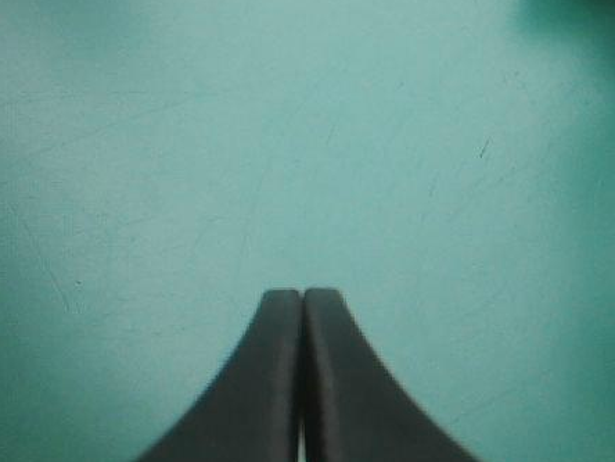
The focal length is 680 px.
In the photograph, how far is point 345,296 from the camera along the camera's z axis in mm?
446

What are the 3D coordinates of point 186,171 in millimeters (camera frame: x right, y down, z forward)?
(-81, -40, 457)

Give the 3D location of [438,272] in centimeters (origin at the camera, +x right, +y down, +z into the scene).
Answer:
(8.7, 2.7, 46.1)

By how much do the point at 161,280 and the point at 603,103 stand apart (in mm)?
357

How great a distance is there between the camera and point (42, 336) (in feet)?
1.35

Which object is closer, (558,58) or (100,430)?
(100,430)

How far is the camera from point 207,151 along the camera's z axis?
46.3 cm

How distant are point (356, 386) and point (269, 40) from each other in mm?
443

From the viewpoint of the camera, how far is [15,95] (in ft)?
1.50

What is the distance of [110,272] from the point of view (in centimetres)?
42.8

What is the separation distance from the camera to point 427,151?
490 millimetres

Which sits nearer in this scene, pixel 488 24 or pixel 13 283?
pixel 13 283

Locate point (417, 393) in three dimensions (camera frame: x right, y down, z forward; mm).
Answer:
(67, 98, 434)

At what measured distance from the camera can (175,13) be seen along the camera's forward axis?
0.49 metres

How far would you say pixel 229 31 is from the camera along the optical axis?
0.50 metres

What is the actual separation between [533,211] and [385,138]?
116 mm

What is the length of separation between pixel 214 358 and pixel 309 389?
0.33 metres

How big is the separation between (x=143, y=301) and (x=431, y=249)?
0.19 meters

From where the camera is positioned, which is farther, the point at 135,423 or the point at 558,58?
the point at 558,58

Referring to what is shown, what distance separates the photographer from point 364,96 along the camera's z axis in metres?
0.50

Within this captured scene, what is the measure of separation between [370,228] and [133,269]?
0.16 metres
